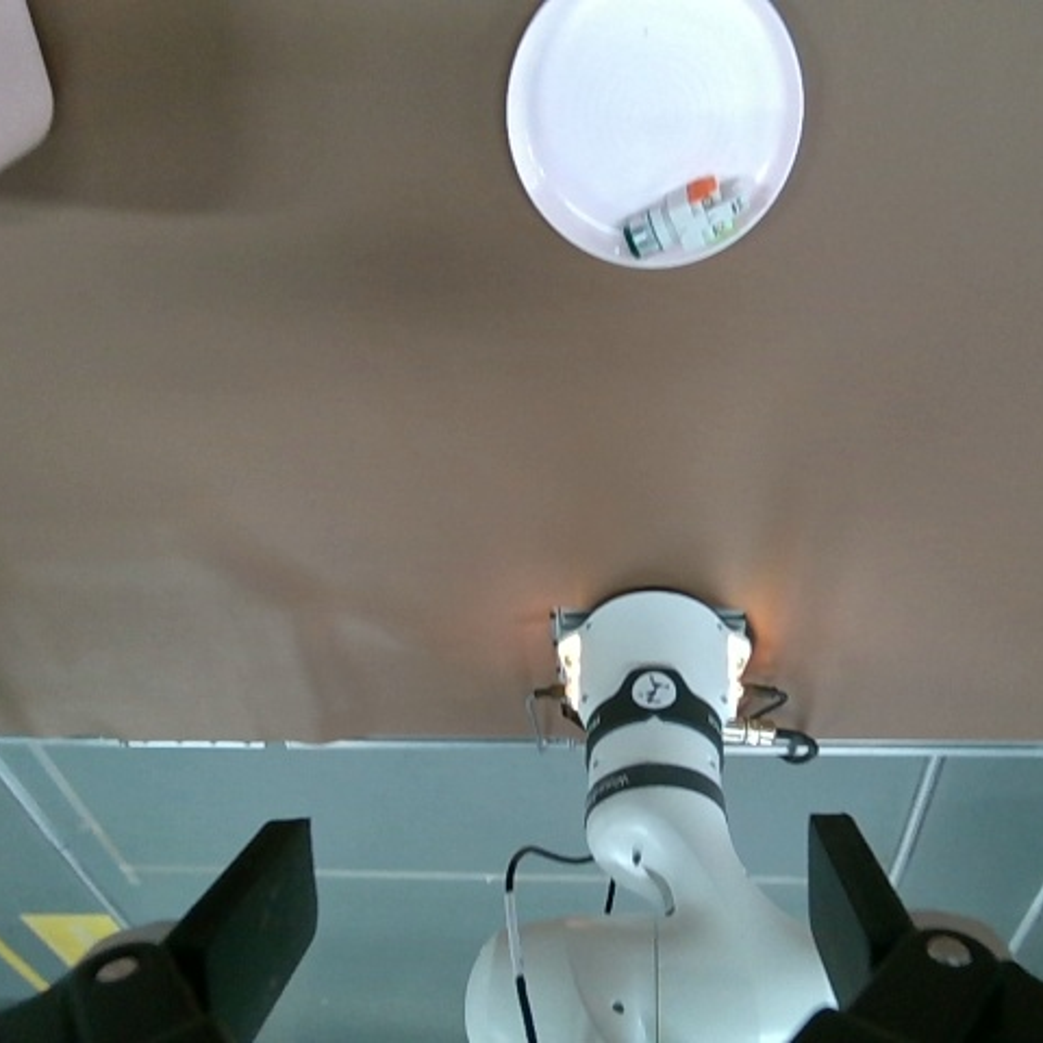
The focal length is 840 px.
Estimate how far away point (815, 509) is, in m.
0.73
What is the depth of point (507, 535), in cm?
75.6
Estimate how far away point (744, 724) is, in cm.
86.2
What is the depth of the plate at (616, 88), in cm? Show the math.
True span ≈ 18.7 cm
Edges: (507, 134), (800, 134)
Span in the image = 800 − 507 = 293 px
Distance from the camera = focal length × true span ÷ span in the image = 840 × 18.7 ÷ 293 = 53.6 cm
